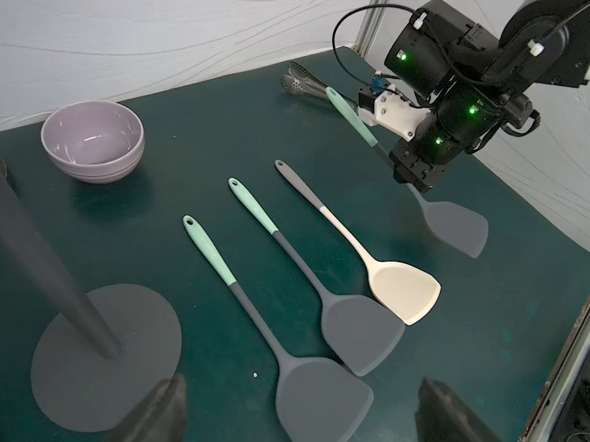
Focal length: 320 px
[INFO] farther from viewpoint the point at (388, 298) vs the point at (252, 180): the point at (252, 180)
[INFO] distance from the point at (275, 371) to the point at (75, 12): 50.2 centimeters
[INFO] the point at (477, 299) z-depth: 48.6 centimeters
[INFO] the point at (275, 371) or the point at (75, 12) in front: the point at (275, 371)
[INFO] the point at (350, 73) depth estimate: 73.2 centimeters
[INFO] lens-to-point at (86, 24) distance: 44.6 centimeters
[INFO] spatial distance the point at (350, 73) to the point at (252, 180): 39.1 centimeters
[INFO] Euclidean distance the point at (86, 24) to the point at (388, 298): 54.3 centimeters
